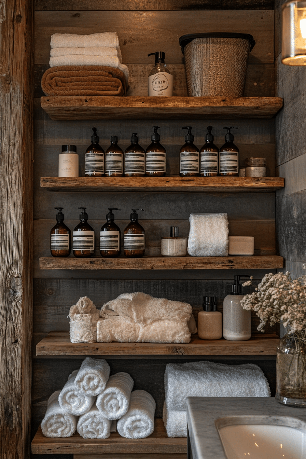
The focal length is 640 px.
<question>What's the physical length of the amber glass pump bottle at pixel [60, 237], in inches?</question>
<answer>7.1 in</answer>
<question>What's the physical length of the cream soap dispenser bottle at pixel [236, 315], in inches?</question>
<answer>9.2 in</answer>
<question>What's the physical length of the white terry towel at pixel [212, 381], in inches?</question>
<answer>14.1 in</answer>
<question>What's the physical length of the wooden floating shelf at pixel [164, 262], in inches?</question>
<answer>34.2 in</answer>
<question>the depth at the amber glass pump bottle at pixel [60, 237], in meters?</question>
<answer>2.352 m</answer>
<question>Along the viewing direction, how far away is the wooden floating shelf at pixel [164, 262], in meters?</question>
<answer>2.296 m</answer>
